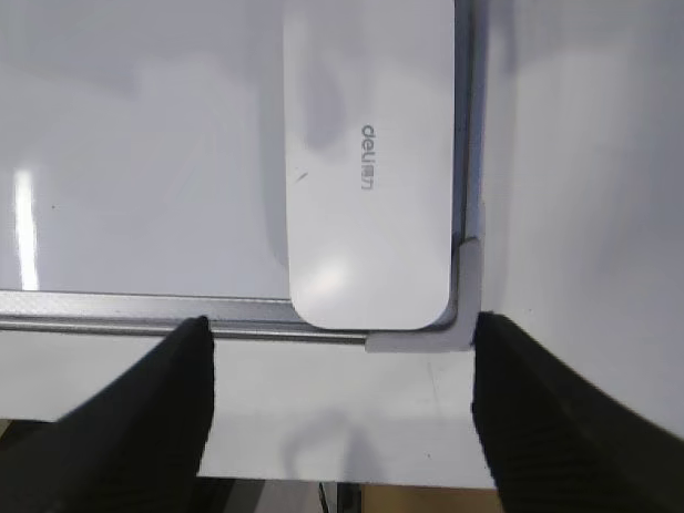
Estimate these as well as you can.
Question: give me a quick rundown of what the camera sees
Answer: A white rounded block with deli branding sits at the corner of a framed glossy board, overlapping the frame edge. The board lies on a pale surface, and two dark, blurry gripper fingers come in from the lower left and lower right.

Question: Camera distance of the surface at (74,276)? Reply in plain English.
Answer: 25.1cm from the camera.

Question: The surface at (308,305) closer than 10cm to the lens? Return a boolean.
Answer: False

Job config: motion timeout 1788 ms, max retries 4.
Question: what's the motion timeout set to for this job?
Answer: The motion timeout is set to 1788 ms.

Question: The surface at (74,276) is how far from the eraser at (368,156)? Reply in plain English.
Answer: The distance is about 14.8cm.

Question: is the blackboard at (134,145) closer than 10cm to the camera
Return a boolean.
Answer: False

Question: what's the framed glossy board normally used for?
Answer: It's normally used for writing or drawing with dry-erase markers.

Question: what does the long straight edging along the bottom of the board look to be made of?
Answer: Silvery metal, probably aluminium

